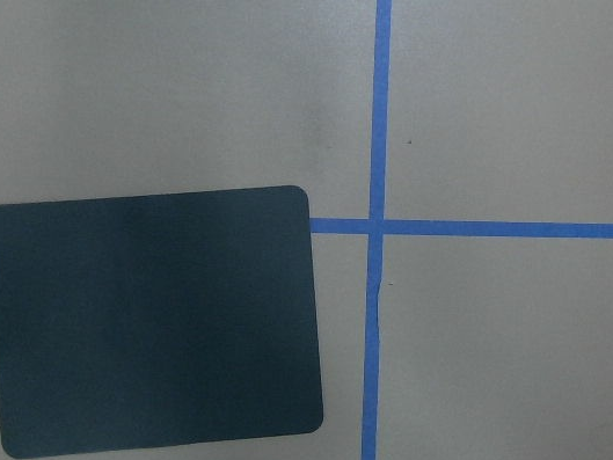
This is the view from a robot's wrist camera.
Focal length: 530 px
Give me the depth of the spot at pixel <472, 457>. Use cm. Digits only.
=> 36.8
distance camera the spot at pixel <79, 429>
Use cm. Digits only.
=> 35.6
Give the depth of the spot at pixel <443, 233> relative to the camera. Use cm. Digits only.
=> 35.8
